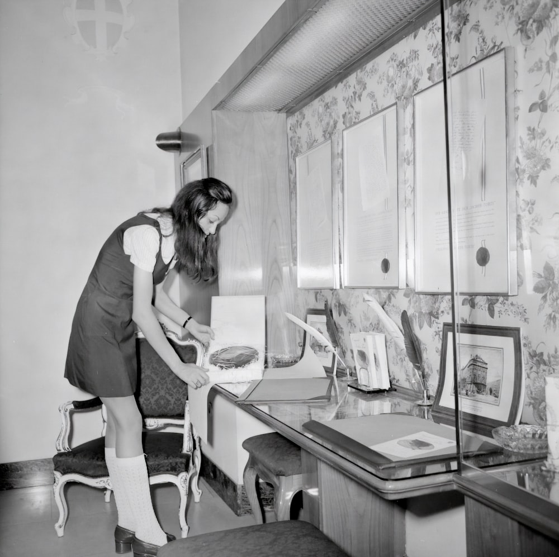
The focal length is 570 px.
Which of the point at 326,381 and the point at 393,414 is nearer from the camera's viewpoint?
the point at 393,414

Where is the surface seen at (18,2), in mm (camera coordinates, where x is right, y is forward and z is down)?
(-1695, 3693, -1795)

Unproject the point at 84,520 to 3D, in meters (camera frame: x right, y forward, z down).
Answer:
(-1.02, 2.99, 1.28)

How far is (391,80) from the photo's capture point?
2.06 metres

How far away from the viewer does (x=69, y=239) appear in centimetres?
374

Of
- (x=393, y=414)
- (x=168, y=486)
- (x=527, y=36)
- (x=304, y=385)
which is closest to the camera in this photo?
(x=527, y=36)

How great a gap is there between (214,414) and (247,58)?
6.14 ft

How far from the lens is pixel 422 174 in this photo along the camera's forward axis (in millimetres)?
1876

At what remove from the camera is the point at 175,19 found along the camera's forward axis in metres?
4.01

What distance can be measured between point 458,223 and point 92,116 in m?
3.27

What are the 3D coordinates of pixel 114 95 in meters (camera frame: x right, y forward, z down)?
(-1.12, 3.86, -1.25)

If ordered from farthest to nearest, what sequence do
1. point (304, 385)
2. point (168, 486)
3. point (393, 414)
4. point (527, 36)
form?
point (168, 486) → point (304, 385) → point (393, 414) → point (527, 36)

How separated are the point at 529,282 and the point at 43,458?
346 centimetres

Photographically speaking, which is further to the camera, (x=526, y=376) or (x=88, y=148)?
(x=88, y=148)

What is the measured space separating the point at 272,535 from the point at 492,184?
38.4 inches

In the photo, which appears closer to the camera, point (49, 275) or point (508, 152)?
point (508, 152)

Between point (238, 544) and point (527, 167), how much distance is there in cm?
106

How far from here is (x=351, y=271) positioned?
2.39m

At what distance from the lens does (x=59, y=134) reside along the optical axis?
12.2 ft

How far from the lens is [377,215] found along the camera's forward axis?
2.16 meters

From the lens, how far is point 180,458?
2771mm

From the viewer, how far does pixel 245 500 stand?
290 centimetres

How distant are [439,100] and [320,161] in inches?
35.2
